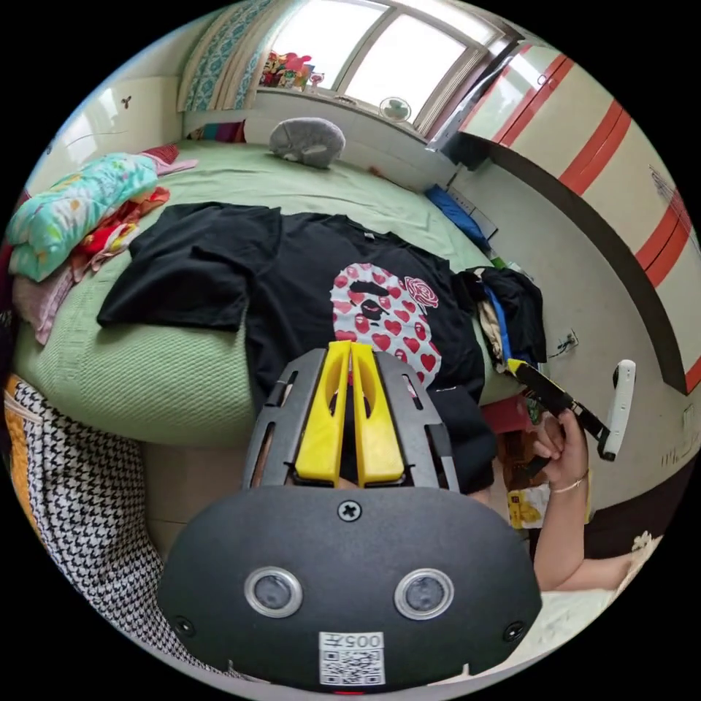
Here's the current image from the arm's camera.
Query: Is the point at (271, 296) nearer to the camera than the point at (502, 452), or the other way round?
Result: The point at (271, 296).
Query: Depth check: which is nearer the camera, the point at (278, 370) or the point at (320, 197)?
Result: The point at (278, 370).
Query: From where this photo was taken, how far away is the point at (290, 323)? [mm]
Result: 353 mm.
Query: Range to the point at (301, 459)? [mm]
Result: 65 mm.
